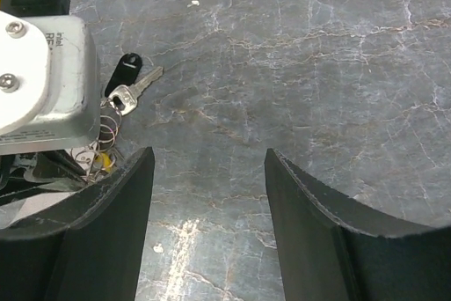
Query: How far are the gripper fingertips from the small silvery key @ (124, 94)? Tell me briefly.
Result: 16.1 centimeters in a straight line.
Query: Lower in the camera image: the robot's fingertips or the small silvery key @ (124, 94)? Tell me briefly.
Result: The robot's fingertips are lower in the camera image.
